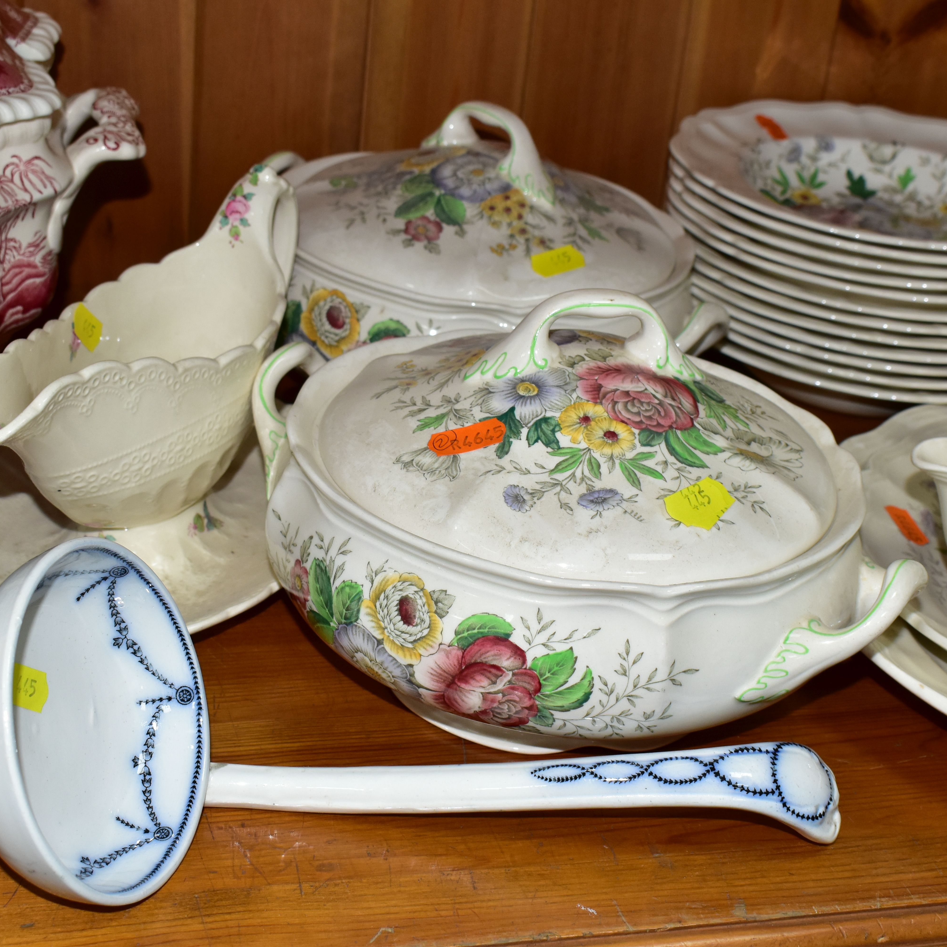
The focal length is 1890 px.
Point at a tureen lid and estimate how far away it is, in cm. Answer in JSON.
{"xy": [572, 452], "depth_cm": 70.1}
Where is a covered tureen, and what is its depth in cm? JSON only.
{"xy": [566, 528], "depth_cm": 68.0}
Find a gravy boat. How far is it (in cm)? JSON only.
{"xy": [146, 368], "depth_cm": 73.5}
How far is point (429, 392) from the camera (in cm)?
73.4
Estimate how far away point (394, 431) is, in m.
0.718
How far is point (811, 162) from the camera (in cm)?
104.4
